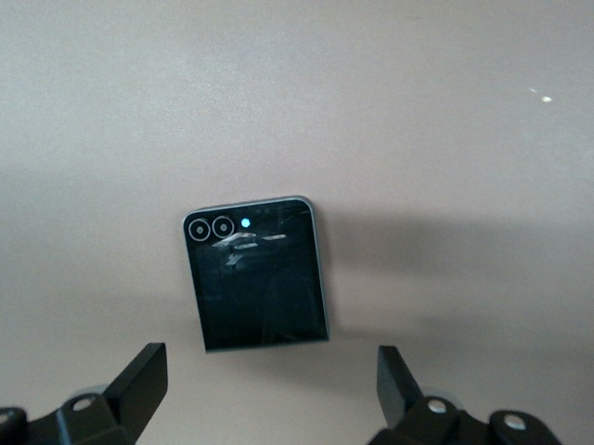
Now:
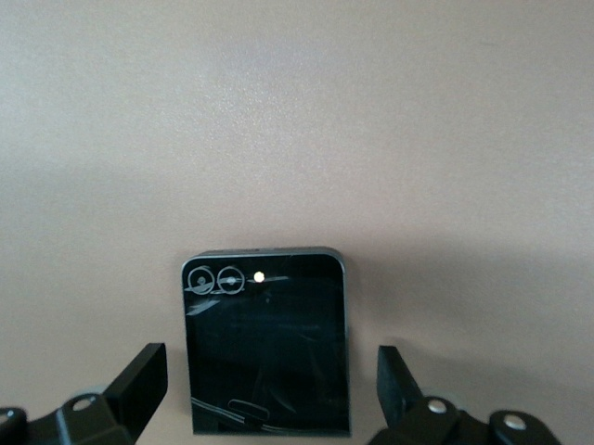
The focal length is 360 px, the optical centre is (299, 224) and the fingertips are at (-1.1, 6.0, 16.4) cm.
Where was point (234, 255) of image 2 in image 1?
[224, 207]
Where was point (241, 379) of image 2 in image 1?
[240, 307]
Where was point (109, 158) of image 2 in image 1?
[111, 137]
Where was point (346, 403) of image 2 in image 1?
[323, 316]
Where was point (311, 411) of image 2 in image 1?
[296, 326]
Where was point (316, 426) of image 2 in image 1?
[302, 338]
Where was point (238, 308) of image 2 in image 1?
[231, 249]
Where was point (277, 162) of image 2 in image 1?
[252, 129]
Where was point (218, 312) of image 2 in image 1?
[216, 255]
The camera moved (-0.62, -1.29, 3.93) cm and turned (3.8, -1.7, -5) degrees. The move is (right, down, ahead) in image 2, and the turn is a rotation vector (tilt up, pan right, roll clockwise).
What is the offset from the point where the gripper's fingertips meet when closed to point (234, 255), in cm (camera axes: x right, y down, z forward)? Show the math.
Same point in image 1: (224, 207)
Lens distortion: small
Without the rotation = (224, 207) rotated by (-3.8, 1.7, 5) degrees = (236, 225)
Disparity in y = 225 - 255 = -30 px
Pixels from centre = 225 - 224 = 1 px
Depth = (focal length × move down - pixels from centre × move ahead) / disparity = (360 × (-1.29) - 1 × 3.93) / (-30) = (-464.4 - 3.93) / (-30) = -468.33 / (-30) = 15.6 cm
Right of the camera = (x - centre x) × depth / focal length = (234 - 299) × 15.6 / 360 = -2.8 cm
Down from the camera = (y - centre y) × depth / focal length = (255 - 224) × 15.6 / 360 = 1.3 cm
From the fingertips = (right, down, depth) - fingertips = (-2.8, 1.3, 15.6) - (-1.1, 6.0, 16.4) = (-1.7, -4.7, -0.8) cm
Would the fingertips close on that exact spot? no
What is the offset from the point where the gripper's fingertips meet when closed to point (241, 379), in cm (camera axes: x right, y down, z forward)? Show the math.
Same point in image 1: (240, 307)
Lens distortion: small
Without the rotation = (240, 307) rotated by (-3.8, 1.7, 5) degrees = (242, 327)
Disparity in y = 327 - 379 = -52 px
Pixels from centre = 327 - 224 = 103 px
Depth = (focal length × move down - pixels from centre × move ahead) / disparity = (360 × (-1.29) - 103 × 3.93) / (-52) = (-464.4 - 404.79) / (-52) = -869.19 / (-52) = 16.7 cm
Right of the camera = (x - centre x) × depth / focal length = (241 - 299) × 16.7 / 360 = -2.7 cm
Down from the camera = (y - centre y) × depth / focal length = (379 - 224) × 16.7 / 360 = 7.2 cm
From the fingertips = (right, down, depth) - fingertips = (-2.7, 7.2, 16.7) - (-1.1, 6.0, 16.4) = (-1.6, 1.2, 0.3) cm
Would the fingertips close on that exact spot? maybe
